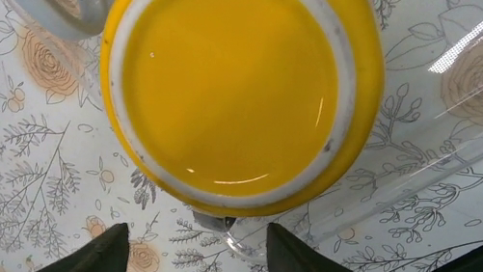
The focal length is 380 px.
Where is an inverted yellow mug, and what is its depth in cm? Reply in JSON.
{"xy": [229, 75], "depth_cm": 10.2}
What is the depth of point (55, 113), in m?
0.23
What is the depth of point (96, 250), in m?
0.12
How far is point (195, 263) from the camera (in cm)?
25.4
